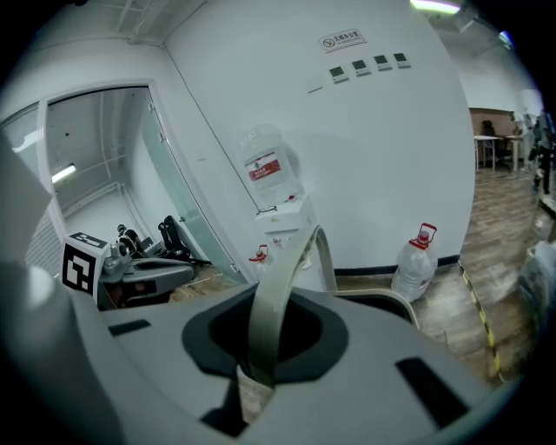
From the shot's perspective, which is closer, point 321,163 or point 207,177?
point 321,163

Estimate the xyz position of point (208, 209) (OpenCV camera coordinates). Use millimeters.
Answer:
(-542, -99, 991)

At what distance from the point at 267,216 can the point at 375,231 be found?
73.3 centimetres

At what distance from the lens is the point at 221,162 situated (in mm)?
963

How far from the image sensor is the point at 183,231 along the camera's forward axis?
1.977m

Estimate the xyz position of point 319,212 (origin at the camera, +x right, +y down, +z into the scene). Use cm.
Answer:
(29.9, -6.1, 88.4)

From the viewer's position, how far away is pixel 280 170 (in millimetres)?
652

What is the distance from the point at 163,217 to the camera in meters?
2.160

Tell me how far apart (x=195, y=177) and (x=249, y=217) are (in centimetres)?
55.5

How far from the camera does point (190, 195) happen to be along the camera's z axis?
0.919 meters

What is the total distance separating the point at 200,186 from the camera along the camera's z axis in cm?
93.4

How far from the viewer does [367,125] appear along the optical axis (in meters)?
0.504

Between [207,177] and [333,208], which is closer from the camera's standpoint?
[333,208]

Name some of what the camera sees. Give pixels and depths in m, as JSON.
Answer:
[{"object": "grey strap", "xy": [276, 304], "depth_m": 0.072}]

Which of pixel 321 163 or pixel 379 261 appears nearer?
pixel 321 163

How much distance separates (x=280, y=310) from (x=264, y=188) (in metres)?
0.692

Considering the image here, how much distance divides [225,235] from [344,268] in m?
1.066

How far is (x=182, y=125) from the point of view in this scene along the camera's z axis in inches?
30.21
